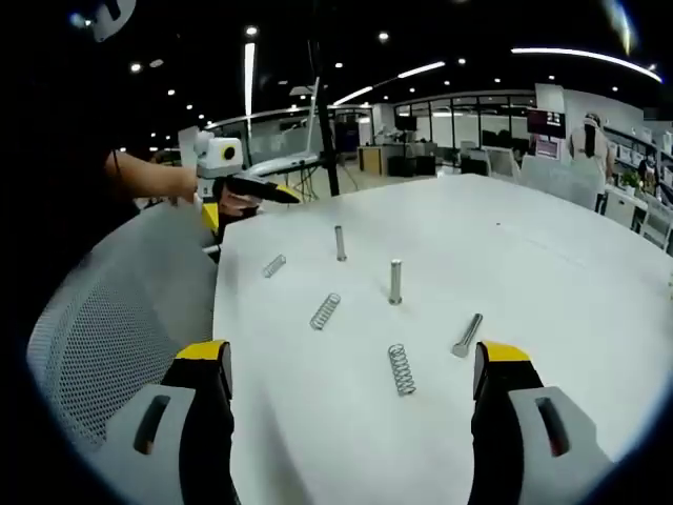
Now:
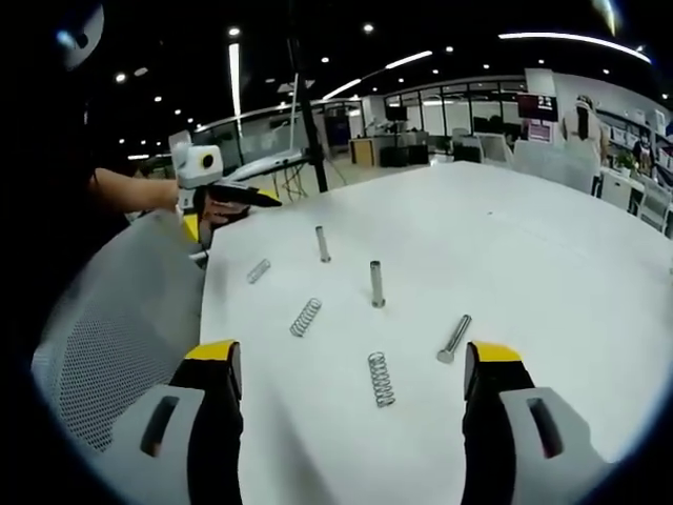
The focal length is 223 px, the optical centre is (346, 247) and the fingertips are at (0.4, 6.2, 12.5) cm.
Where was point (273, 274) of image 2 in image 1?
[289, 270]
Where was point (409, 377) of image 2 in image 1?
[427, 369]
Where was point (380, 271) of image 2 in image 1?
[400, 272]
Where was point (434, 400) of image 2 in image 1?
[451, 390]
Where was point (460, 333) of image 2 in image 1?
[473, 329]
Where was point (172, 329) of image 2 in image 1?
[183, 319]
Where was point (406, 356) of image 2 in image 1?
[423, 350]
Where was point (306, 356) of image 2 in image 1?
[325, 349]
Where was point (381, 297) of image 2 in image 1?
[398, 295]
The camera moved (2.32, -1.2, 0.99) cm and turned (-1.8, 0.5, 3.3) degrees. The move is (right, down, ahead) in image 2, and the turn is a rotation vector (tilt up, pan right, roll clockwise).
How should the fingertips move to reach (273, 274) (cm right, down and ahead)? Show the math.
In image 1: (289, 270)
Lens distortion: too large to triangulate
Estimated depth: about 35.2 cm
Right of the camera: about -11.9 cm
Down from the camera: about 4.3 cm
Offset = (right, down, depth) - fingertips = (-11.9, 4.3, 35.2) - (0.4, 6.2, 12.5) = (-12.3, -1.9, 22.7) cm
Between the fingers? no
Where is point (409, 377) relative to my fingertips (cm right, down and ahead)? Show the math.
In image 1: (427, 369)
Lens distortion: large, but it mostly cancels out here
Without the rotation = (427, 369) rotated by (1.8, -0.5, -3.3) degrees = (430, 355)
Disparity in y = 355 - 377 = -22 px
Pixels from centre = 355 - 247 = 108 px
Depth = (focal length * move down - pixels from centre * move ahead) / disparity = (223 * (-1.2) - 108 * 0.99) / (-22) = (-267.6 - 106.92) / (-22) = -374.52 / (-22) = 17.0 cm
Right of the camera: about 5.7 cm
Down from the camera: about 11.6 cm
Offset = (right, down, depth) - fingertips = (5.7, 11.6, 17.0) - (0.4, 6.2, 12.5) = (5.3, 5.4, 4.5) cm
Between the fingers? no
